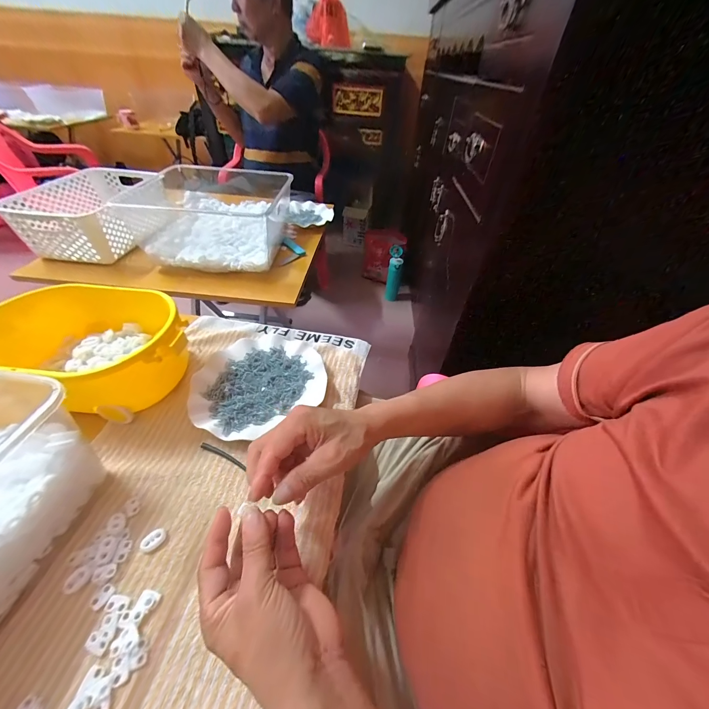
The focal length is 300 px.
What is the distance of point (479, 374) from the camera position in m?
0.385

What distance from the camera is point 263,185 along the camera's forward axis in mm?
1268

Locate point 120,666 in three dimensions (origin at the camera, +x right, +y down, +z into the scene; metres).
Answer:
(-0.186, 0.249, 0.239)

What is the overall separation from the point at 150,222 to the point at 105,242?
137 mm

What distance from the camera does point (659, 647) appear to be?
0.159 meters

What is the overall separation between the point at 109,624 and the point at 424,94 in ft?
5.847

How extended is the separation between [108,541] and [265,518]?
0.176 metres

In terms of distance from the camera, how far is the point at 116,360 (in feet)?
1.404

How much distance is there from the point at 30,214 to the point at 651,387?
0.946 metres

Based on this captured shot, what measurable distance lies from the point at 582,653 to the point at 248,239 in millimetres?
785

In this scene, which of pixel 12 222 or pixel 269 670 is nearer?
pixel 269 670

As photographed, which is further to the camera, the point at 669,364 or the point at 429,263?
the point at 429,263

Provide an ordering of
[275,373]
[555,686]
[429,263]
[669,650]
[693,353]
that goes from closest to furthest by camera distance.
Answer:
[669,650], [555,686], [693,353], [275,373], [429,263]

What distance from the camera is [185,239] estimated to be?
694 millimetres

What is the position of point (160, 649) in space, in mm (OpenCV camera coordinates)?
(-162, 245, 250)

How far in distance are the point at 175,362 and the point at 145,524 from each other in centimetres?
18.0

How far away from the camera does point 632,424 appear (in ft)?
0.732

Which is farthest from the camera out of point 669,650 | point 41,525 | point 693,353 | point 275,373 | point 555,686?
point 275,373

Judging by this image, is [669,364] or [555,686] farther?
[669,364]

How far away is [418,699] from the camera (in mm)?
267

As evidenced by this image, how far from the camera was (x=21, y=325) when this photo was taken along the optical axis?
415 millimetres

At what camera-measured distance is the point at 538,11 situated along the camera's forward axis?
42.0cm

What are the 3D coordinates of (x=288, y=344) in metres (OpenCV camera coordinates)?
(-0.108, -0.016, 0.490)
